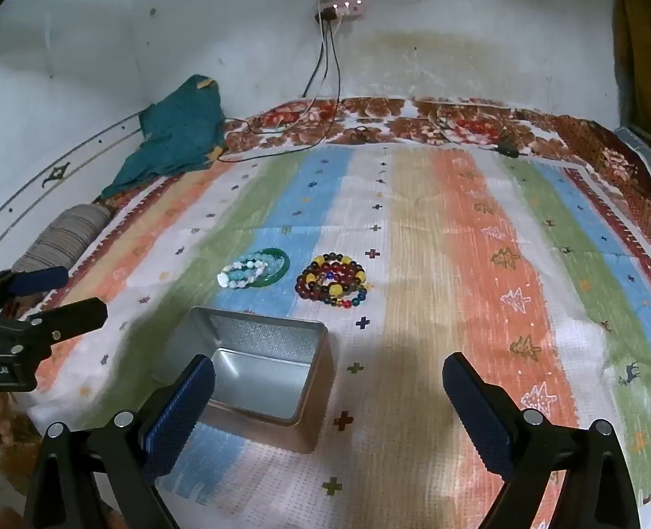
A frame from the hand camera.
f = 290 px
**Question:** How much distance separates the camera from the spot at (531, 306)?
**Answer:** 28.0cm

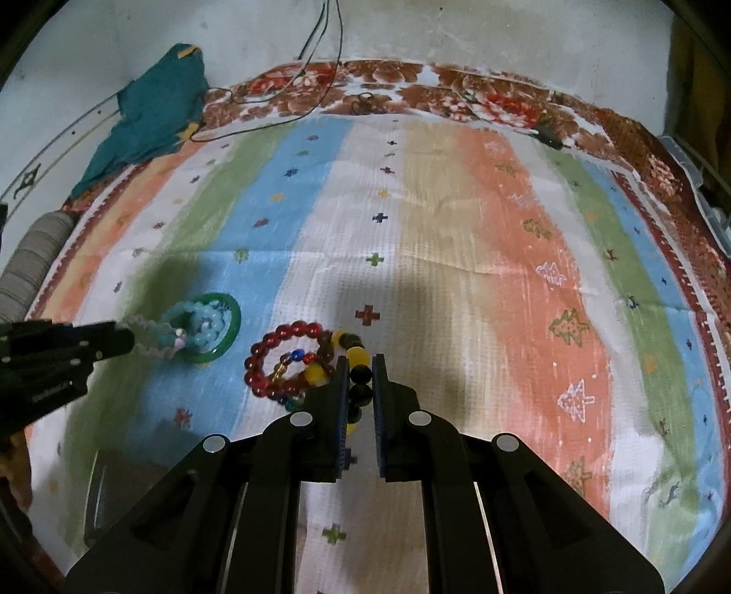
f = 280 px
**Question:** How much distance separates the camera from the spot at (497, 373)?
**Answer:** 19.5cm

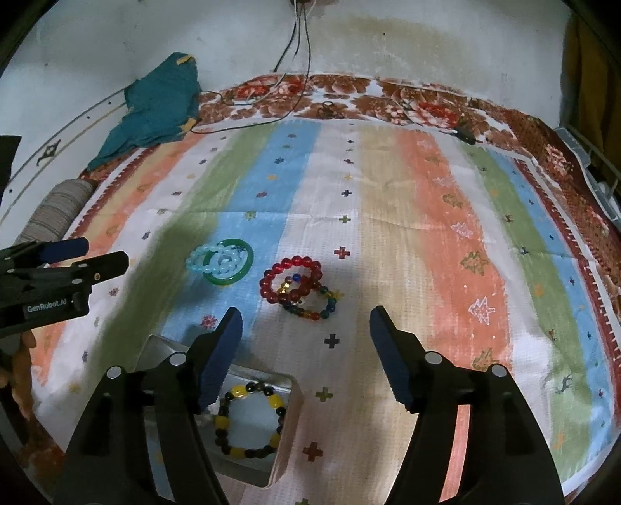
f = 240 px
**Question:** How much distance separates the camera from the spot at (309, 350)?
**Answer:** 22.7cm

